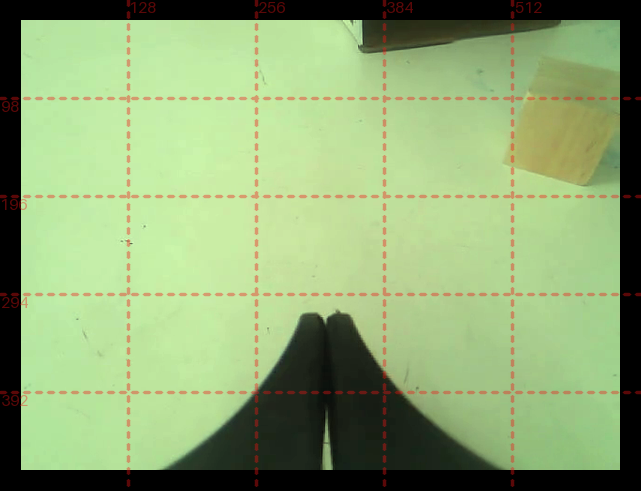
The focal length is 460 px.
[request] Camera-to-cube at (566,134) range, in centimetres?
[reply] 29.9cm
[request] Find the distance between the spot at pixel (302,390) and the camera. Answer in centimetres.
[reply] 8.0cm
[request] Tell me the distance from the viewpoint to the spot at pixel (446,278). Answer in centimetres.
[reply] 25.8cm
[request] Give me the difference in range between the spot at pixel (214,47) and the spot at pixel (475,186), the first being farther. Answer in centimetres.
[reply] 15.9cm
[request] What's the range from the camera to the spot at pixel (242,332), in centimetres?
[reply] 23.3cm
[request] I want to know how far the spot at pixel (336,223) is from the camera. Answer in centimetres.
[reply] 29.0cm
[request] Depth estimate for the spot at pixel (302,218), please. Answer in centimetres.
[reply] 29.3cm
